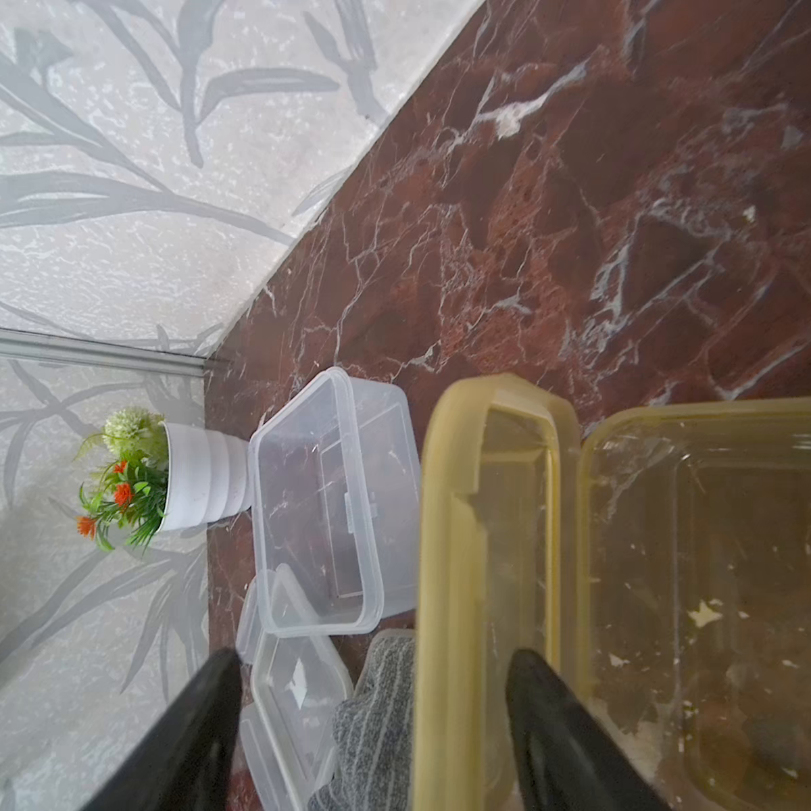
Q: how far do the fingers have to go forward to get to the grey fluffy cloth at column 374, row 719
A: The remaining forward travel before the fingers are even with the grey fluffy cloth at column 374, row 719 is 4.5 inches.
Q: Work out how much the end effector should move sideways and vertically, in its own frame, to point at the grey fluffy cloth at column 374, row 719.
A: Aligning the claw with the grey fluffy cloth at column 374, row 719 in the gripper's frame takes 0.1 inches to the right and 8.1 inches down.
